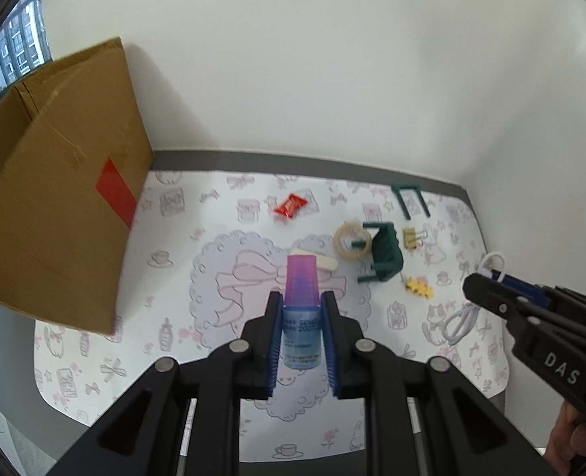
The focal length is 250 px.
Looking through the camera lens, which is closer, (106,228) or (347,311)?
(106,228)

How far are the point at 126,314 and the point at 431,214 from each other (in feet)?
1.622

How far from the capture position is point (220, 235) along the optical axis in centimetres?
31.5

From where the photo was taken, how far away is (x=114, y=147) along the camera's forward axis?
196 millimetres

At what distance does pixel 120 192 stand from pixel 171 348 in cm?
19.4

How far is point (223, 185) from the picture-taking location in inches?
13.47

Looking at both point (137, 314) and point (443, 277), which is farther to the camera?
point (443, 277)

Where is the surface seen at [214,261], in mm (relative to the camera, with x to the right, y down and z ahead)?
(-99, 30, 299)

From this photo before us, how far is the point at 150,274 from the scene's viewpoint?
0.276 m

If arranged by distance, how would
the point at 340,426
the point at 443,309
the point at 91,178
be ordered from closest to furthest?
the point at 91,178 < the point at 340,426 < the point at 443,309

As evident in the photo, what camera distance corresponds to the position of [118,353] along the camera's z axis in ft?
0.739

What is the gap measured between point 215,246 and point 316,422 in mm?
259

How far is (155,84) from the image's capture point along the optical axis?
21.3 cm

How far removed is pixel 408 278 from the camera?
0.333m

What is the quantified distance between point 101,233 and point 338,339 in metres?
0.264

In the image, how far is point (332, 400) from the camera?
0.253 meters

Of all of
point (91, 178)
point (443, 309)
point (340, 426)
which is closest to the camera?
point (91, 178)

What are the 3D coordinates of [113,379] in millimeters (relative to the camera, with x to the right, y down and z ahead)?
(-226, 178, 208)

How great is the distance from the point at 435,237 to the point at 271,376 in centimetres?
39.0

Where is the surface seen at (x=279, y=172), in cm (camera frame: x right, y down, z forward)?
(-2.0, -9.9, 36.3)

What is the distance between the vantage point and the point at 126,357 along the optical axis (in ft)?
0.742

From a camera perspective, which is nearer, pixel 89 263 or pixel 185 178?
pixel 89 263

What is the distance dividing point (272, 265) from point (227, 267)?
5.8cm
